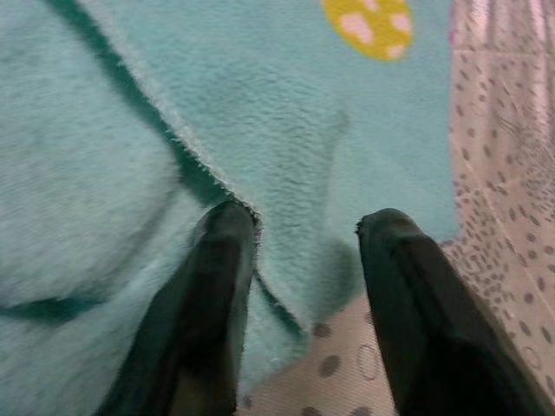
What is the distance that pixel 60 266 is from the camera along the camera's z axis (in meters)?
0.072

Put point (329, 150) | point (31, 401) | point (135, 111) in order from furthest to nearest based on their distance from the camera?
point (329, 150)
point (135, 111)
point (31, 401)

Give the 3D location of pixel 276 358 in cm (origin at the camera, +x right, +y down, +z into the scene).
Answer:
(0.0, 4.0, 9.3)

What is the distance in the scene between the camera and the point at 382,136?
0.141m

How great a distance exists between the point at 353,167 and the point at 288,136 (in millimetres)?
29

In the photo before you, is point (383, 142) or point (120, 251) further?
point (383, 142)

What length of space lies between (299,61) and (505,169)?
0.140 metres

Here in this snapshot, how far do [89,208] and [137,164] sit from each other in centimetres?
1.6

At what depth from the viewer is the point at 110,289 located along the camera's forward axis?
80 mm

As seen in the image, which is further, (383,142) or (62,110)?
(383,142)

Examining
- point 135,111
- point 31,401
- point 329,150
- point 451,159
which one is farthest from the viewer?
point 451,159

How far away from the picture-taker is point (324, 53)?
0.466ft

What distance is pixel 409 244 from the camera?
7.5cm

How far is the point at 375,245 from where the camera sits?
0.293ft

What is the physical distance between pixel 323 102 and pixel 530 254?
136 mm

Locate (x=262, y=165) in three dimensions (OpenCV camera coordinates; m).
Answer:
(-0.004, -0.012, 0.107)

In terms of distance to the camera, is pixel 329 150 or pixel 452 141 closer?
pixel 329 150

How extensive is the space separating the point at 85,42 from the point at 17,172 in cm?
3.6

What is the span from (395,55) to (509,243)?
0.353 feet

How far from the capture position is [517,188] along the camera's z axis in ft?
0.636

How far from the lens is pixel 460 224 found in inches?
6.14

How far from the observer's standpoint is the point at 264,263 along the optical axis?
0.102 metres

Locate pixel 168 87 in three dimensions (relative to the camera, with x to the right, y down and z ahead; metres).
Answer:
(-0.028, -0.031, 0.093)
